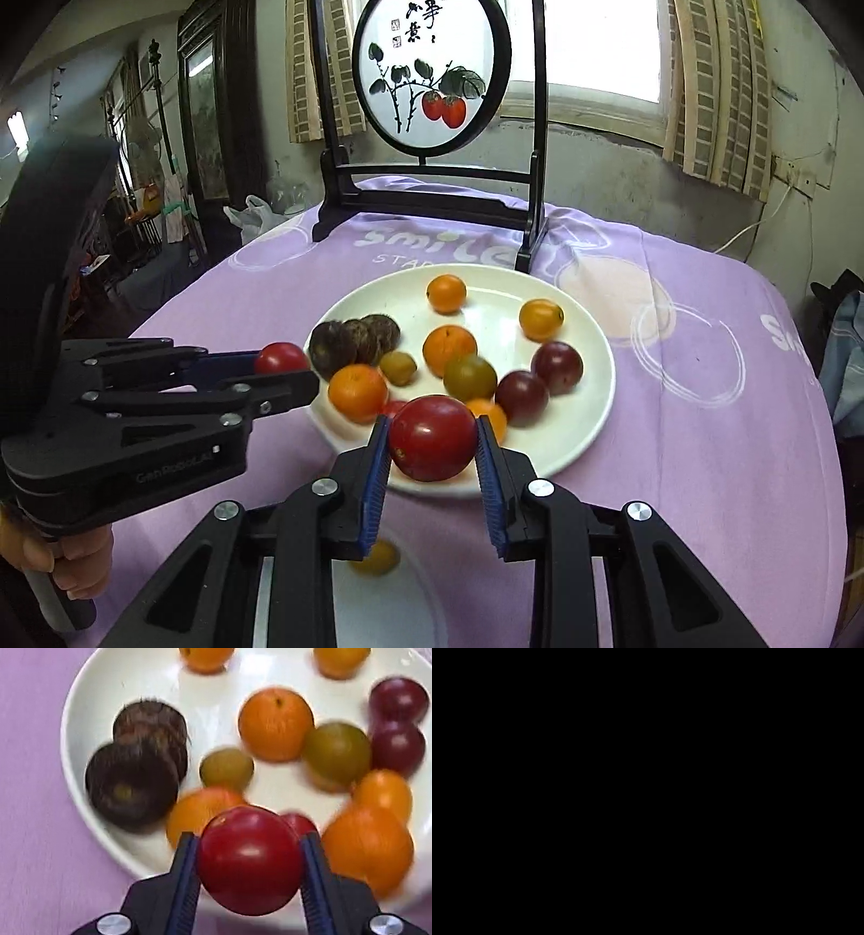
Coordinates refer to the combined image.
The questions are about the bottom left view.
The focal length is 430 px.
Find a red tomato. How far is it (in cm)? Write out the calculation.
Pixel: (251, 860)
Edges: (198, 860), (302, 860)
Apparent size = 302 - 198 = 104 px
Actual size ~ 2.7 cm
Depth = focal length * actual size / apparent size = 430 * 2.7 / 104 = 11.2 cm
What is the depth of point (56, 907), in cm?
18.9
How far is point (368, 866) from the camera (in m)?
0.174
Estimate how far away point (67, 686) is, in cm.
28.1
